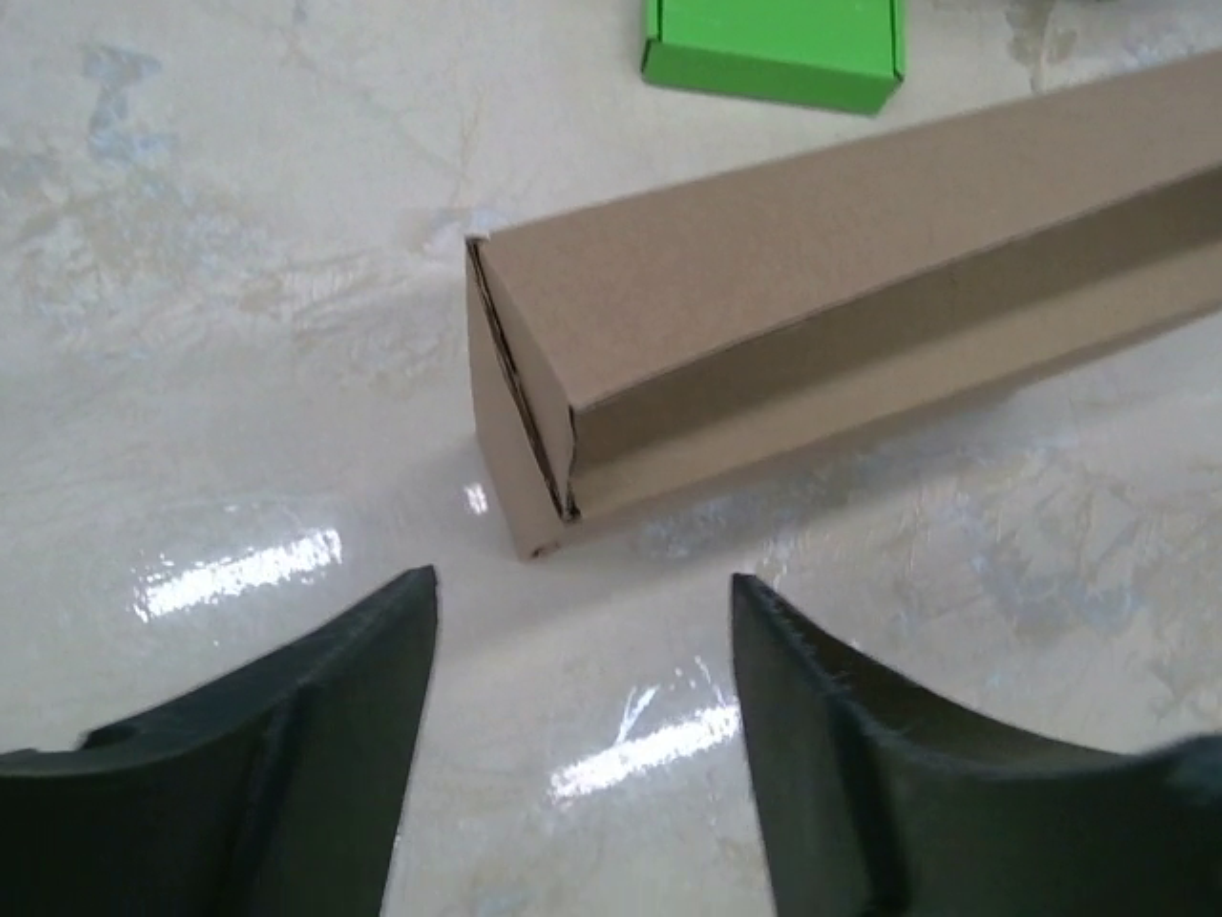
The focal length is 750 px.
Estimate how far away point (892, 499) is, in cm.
34.9
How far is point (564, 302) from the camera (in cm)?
12.8
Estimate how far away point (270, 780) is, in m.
0.08
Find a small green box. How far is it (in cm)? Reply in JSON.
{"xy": [804, 52], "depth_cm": 35.4}
